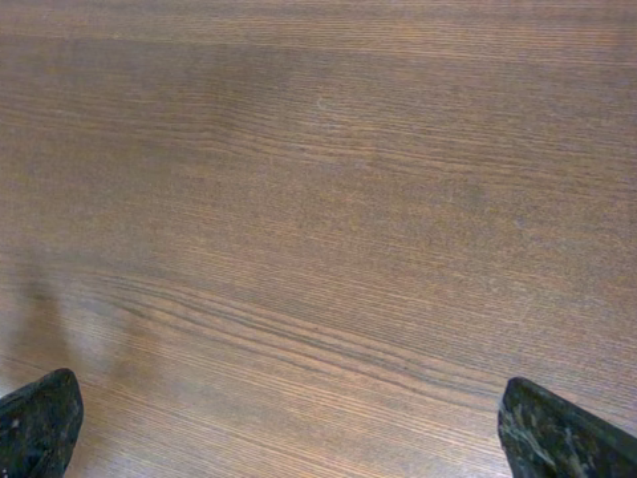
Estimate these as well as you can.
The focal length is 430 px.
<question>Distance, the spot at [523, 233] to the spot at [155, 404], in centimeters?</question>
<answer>I get 33 centimeters.</answer>
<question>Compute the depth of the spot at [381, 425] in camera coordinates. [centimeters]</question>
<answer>Close to 33 centimeters.</answer>
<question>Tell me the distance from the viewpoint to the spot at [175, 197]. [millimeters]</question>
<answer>Approximately 394 millimeters.</answer>
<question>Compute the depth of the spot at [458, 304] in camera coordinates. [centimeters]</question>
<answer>The camera is 33 centimeters from the spot at [458, 304].</answer>
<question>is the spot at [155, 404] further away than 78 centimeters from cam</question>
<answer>No</answer>
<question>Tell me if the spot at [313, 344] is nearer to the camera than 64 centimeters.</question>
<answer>Yes</answer>
